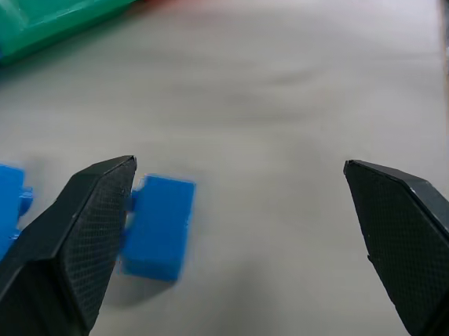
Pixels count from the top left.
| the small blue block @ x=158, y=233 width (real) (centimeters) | 1.9 |
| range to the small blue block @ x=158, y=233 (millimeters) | 104 |
